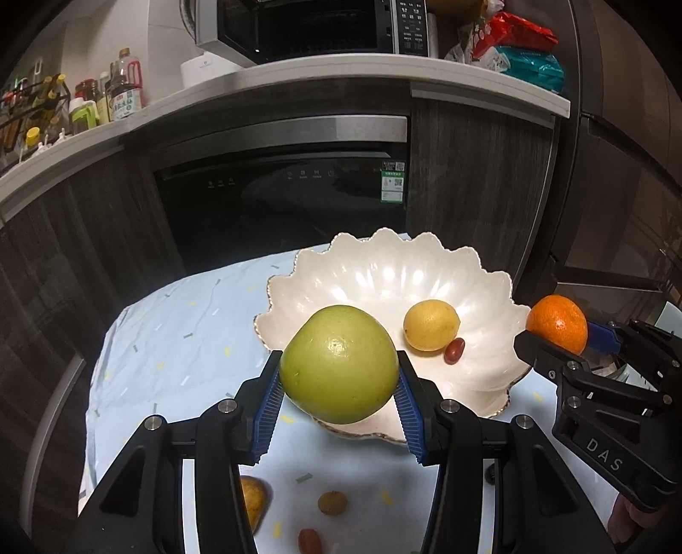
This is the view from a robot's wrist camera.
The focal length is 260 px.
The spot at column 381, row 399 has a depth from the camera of 87 millimetres.
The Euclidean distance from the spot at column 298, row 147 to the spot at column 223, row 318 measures 338 millimetres.
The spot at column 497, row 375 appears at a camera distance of 209 millimetres.
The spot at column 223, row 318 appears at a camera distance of 329 millimetres.
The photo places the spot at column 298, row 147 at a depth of 440 millimetres.
